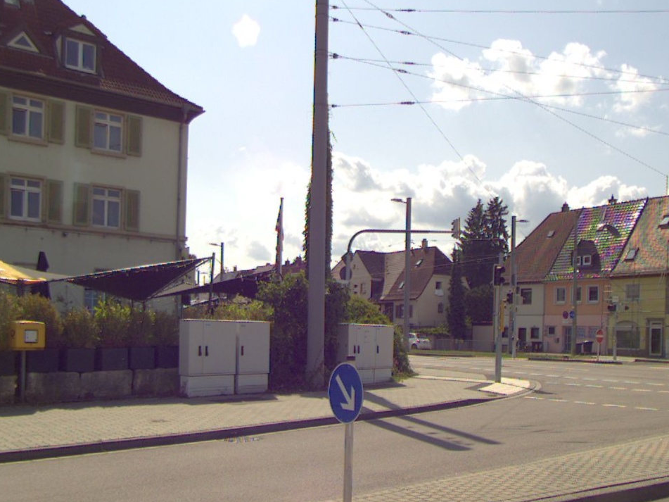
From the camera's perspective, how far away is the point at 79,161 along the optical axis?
27818mm

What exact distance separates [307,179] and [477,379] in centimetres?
673

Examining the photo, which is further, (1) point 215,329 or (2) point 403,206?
(2) point 403,206

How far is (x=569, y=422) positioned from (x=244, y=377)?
6889 millimetres

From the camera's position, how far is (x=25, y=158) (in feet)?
87.5

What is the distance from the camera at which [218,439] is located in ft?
29.5

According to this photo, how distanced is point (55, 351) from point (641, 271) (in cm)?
5091

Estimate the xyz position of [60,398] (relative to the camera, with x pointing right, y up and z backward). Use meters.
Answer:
(-4.88, -2.51, -11.99)

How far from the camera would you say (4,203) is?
26062 millimetres

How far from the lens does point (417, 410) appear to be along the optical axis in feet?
39.5

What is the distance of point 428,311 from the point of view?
7693cm

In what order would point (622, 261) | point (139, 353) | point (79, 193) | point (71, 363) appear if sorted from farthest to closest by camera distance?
point (622, 261)
point (79, 193)
point (139, 353)
point (71, 363)

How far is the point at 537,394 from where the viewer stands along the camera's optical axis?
48.8ft

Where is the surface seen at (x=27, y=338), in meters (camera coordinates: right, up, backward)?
(-5.26, -1.43, -11.63)

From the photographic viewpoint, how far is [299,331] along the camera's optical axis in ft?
53.2

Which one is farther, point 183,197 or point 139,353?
point 183,197

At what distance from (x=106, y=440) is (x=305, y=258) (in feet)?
25.6

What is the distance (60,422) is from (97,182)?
2031 cm

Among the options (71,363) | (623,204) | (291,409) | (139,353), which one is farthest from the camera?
(623,204)

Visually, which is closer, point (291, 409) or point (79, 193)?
point (291, 409)

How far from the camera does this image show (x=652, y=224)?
5692cm

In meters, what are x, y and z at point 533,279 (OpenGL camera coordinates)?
(17.80, -2.57, -62.85)

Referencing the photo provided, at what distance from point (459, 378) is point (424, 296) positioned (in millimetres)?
59330
